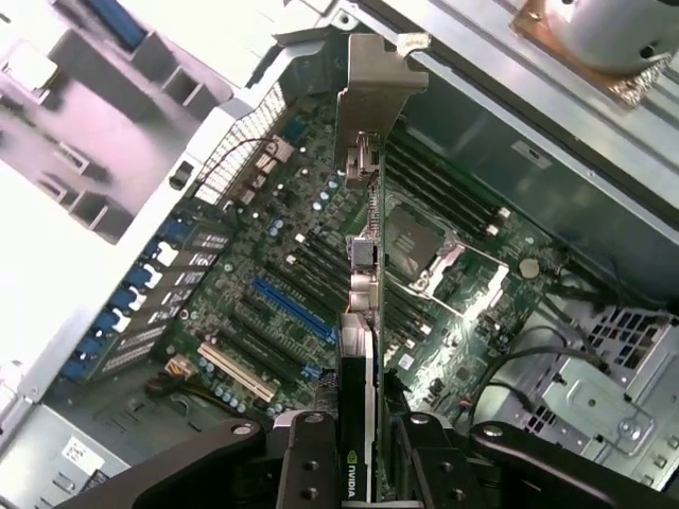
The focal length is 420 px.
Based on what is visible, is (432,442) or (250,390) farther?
(250,390)

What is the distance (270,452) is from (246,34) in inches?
17.87

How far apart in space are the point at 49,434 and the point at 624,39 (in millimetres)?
581

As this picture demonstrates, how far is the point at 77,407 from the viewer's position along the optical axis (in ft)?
0.937

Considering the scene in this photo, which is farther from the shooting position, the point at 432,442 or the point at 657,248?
the point at 657,248

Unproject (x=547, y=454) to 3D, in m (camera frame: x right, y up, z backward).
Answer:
(0.045, -0.042, -0.089)

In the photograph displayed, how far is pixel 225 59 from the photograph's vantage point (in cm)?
44.1

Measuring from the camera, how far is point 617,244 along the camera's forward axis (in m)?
0.332

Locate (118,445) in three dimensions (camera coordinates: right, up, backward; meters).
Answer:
(-0.149, -0.126, -0.279)

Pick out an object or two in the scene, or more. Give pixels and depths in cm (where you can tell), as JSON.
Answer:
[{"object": "motherboard", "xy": [265, 275], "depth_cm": 41.5}, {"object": "CPU socket", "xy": [419, 248], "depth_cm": 41.2}, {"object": "gpu", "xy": [360, 275]}]

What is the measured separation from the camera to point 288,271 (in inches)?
16.34

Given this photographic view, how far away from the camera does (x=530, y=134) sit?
266mm

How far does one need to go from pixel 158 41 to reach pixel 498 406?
502 millimetres

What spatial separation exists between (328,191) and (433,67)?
174mm

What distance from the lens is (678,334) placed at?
33.4 cm

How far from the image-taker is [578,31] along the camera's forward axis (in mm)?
416

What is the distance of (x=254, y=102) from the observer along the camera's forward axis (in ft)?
0.926
